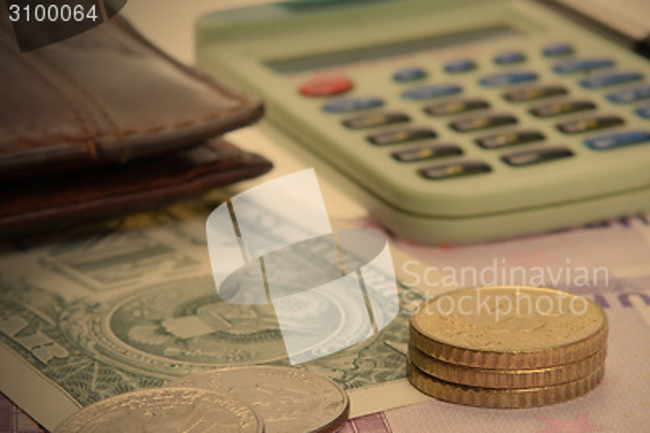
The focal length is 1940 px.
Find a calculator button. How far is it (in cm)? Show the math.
Pixel: (536, 156)
Edge pixels: (502, 160), (571, 152)
Apparent size = √((571 - 502)² + (160 - 152)²) = 69 px
Real size ≈ 1.0 cm
Distance from the camera = focal length × real size / apparent size = 1940 × 1.0 / 69 = 28.1 cm
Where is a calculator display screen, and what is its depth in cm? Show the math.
Pixel: (388, 49)
Edge pixels: (269, 68), (520, 32)
Apparent size = √((520 - 269)² + (68 - 32)²) = 254 px
Real size ≈ 4.3 cm
Distance from the camera = focal length × real size / apparent size = 1940 × 4.3 / 254 = 32.8 cm
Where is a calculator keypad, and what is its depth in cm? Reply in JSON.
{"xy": [520, 110], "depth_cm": 30.3}
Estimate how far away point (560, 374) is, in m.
0.23
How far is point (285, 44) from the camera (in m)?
0.34
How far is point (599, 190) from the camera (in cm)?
28.2
